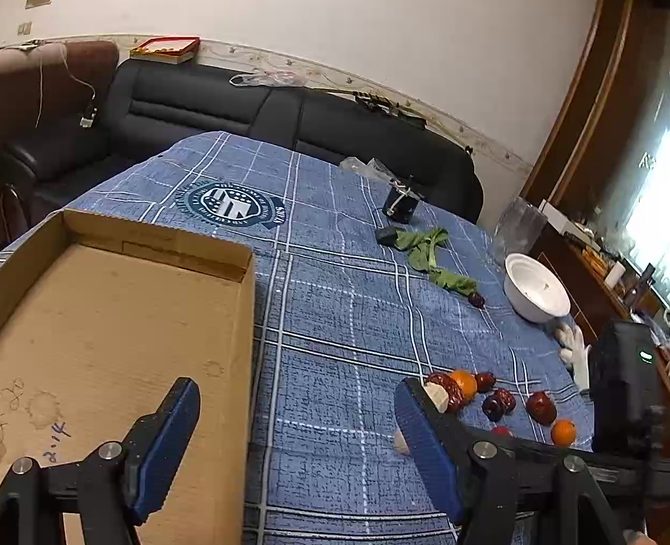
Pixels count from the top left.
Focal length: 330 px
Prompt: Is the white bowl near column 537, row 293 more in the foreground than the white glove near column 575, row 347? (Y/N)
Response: N.

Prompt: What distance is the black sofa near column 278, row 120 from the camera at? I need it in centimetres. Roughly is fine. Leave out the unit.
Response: 124

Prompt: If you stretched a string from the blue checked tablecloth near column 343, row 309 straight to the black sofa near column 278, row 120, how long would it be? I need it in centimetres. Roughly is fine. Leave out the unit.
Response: 114

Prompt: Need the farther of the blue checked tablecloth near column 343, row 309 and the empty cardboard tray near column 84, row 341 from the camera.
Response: blue checked tablecloth

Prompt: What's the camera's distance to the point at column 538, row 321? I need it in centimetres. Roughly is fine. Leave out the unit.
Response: 48

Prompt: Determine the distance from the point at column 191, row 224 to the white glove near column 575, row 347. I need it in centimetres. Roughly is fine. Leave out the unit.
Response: 62

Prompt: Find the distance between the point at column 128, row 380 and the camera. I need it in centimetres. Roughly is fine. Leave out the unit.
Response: 18

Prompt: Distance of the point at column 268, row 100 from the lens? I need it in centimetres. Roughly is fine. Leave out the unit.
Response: 122

